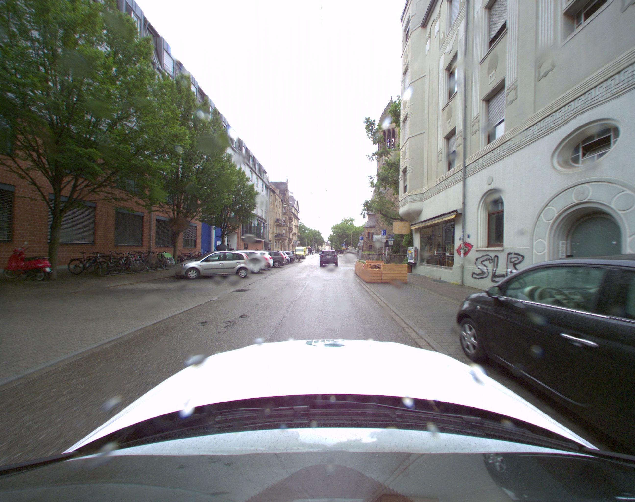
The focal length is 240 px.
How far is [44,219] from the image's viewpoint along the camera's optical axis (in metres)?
11.7

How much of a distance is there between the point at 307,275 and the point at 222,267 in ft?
16.8

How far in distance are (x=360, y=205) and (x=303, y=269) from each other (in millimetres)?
15426

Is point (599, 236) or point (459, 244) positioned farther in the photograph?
point (459, 244)

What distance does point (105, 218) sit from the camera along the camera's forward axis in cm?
1492

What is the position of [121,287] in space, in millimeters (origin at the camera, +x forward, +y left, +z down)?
(9264, 7806, 1446)

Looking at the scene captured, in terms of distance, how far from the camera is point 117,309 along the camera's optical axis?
6118 mm

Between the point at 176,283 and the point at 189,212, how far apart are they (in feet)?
22.2

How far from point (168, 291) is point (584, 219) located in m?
12.7

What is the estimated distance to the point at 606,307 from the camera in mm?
1785

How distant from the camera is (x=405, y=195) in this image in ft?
52.9

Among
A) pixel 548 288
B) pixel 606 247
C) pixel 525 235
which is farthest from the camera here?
pixel 525 235

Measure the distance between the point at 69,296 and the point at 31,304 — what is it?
965 millimetres

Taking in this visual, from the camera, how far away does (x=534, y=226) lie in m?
6.84

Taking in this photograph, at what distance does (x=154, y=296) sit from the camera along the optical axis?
7.89m

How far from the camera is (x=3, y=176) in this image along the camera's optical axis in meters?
10.3

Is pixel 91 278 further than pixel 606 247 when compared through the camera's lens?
Yes

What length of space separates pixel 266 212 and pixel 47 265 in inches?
1839

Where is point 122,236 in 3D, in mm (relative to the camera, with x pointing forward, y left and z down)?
(16247, 13658, -893)

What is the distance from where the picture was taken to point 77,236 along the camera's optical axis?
529 inches

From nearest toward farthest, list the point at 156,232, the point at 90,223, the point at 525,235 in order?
the point at 525,235 < the point at 90,223 < the point at 156,232

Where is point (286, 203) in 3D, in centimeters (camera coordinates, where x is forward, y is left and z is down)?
(7555, 1141, -1438)

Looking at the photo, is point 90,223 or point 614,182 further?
point 90,223
